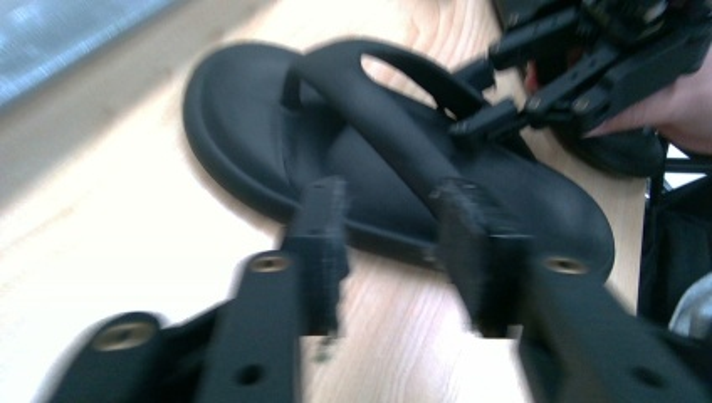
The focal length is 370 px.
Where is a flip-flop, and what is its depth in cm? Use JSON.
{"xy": [293, 120], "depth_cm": 21.2}
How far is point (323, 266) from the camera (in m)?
0.078
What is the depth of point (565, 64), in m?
0.226
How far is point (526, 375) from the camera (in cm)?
6.9
